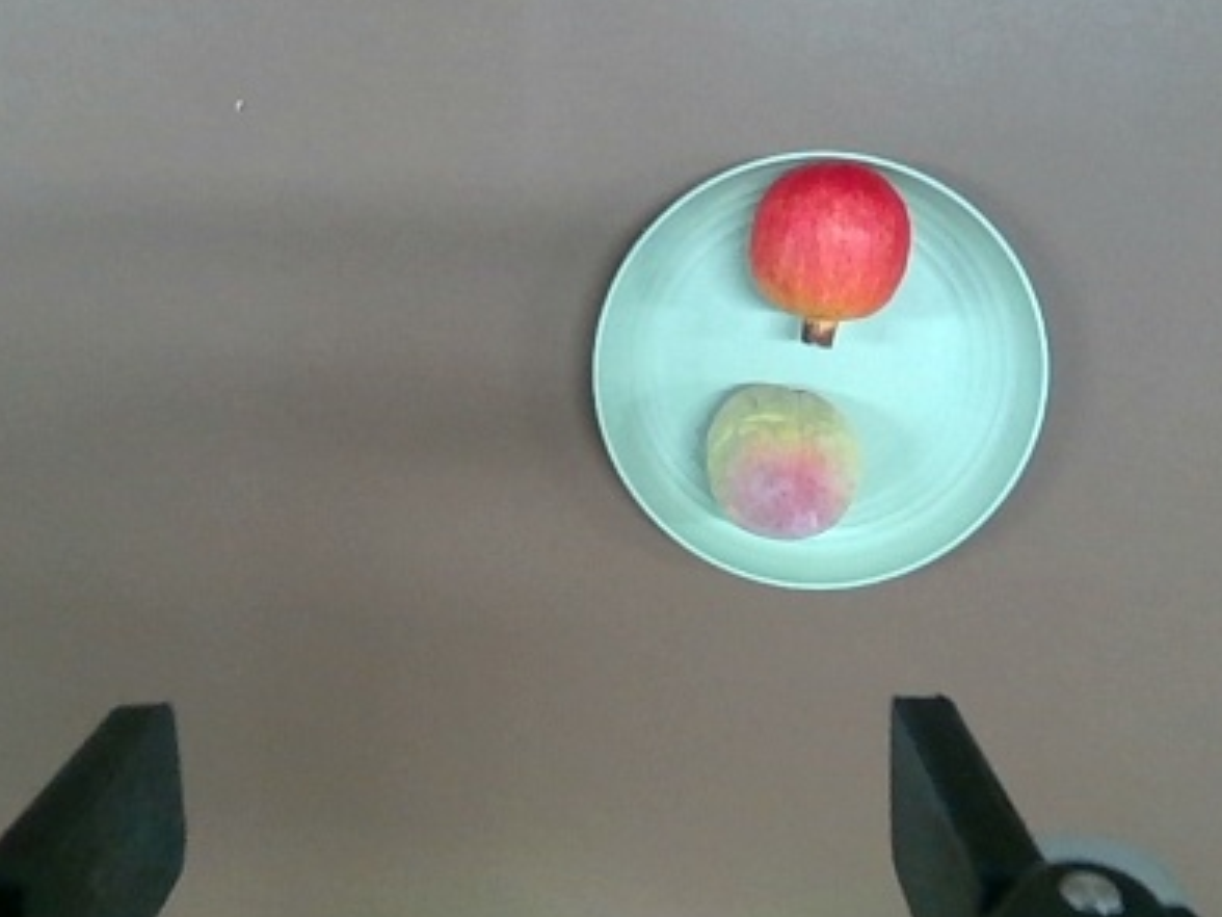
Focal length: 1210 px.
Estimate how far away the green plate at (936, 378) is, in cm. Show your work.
Real span ≈ 22.7 cm
Edge pixels: (593, 371), (1048, 371)
Span in the image = 1048 - 593 = 455 px
Distance = focal length × real span / span in the image = 1210 × 22.7 / 455 = 60.4 cm
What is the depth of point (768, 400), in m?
0.60
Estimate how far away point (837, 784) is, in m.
0.67
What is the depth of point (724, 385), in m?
0.63
